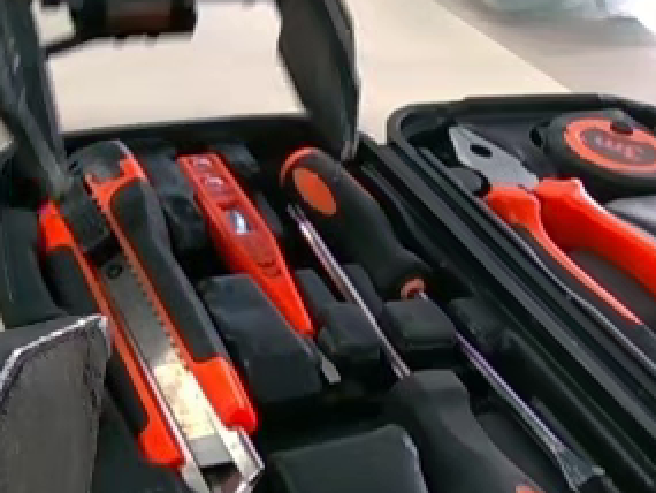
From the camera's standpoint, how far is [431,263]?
296mm

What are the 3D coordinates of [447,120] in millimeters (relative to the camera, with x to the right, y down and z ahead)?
(50, -52, 384)

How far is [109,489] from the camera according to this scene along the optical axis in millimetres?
199

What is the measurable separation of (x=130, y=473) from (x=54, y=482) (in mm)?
129

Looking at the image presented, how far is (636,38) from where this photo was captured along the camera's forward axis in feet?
1.94

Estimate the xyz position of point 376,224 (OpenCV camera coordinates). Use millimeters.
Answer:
(16, -7, 301)

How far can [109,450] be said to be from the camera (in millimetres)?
209

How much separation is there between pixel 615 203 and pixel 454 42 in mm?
246

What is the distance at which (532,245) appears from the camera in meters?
0.29

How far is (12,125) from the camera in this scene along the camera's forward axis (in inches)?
9.12

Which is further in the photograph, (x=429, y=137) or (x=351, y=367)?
(x=429, y=137)

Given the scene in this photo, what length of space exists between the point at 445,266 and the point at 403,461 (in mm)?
91

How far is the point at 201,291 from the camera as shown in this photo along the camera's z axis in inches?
10.40

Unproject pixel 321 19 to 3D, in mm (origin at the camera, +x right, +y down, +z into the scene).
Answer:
(-2, -66, 273)

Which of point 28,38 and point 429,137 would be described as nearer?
point 28,38

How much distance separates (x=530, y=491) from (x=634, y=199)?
0.18m

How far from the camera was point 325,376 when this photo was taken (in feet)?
0.81

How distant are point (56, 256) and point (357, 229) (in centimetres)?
9.7

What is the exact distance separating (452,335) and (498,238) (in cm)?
4.7

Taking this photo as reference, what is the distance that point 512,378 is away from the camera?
25.7cm
